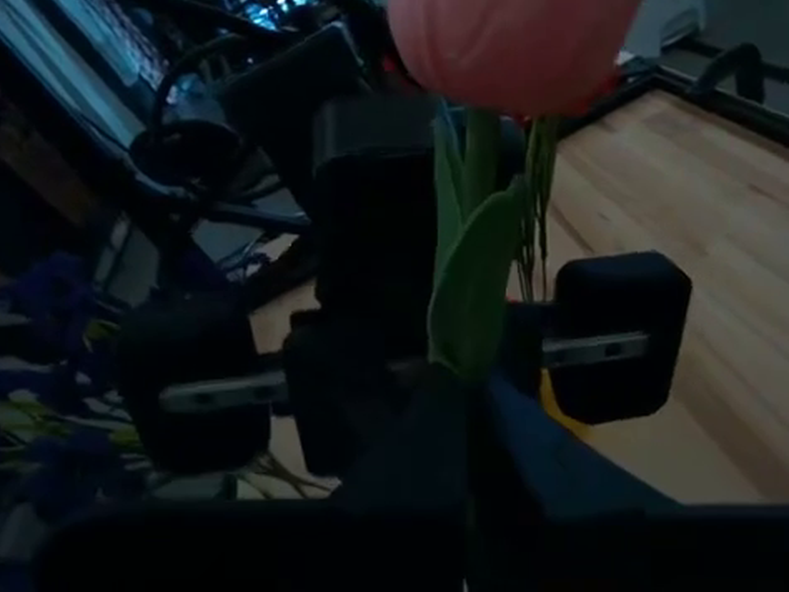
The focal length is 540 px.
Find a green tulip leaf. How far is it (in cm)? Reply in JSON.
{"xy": [468, 303], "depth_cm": 9.6}
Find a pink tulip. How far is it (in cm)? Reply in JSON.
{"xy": [513, 52], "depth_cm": 7.1}
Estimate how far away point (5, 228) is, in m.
3.285
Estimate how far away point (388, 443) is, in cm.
7.2
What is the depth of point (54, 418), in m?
0.286
